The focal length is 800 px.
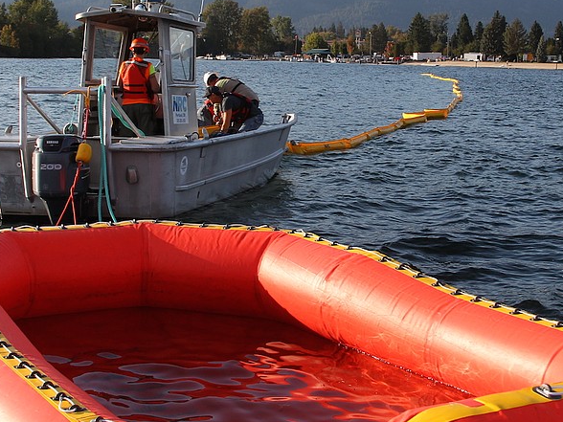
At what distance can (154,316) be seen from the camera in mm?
7537

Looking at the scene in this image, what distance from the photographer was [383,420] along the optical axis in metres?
5.65

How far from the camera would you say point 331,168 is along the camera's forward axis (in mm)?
17055

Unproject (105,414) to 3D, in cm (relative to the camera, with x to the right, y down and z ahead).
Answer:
(-91, 106, 427)

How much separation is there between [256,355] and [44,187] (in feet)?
12.6

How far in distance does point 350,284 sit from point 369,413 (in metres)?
1.07

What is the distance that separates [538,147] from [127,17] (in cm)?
1389

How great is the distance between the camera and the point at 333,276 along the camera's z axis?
6530 mm

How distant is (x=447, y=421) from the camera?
112 inches

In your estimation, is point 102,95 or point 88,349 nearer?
point 88,349

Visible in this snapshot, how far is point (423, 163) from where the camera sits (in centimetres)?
1828

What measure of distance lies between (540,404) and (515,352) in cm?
203

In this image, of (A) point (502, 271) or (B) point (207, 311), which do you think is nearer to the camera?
(B) point (207, 311)

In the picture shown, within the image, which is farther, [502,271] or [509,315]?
[502,271]

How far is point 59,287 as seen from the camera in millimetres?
7271

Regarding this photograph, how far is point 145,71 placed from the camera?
1148 cm

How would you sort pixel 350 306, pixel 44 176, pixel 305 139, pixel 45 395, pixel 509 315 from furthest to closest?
pixel 305 139 → pixel 44 176 → pixel 350 306 → pixel 509 315 → pixel 45 395

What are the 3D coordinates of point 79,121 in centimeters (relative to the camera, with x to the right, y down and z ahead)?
(-282, -127, 1128)

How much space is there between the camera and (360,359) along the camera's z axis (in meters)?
6.52

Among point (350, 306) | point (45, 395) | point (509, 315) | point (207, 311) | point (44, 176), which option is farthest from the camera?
point (44, 176)

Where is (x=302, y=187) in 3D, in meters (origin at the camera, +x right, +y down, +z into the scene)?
(0.39, -0.45, 14.88)

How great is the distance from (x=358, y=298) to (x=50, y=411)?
2749mm

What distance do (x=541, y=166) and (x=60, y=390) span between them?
1584 centimetres
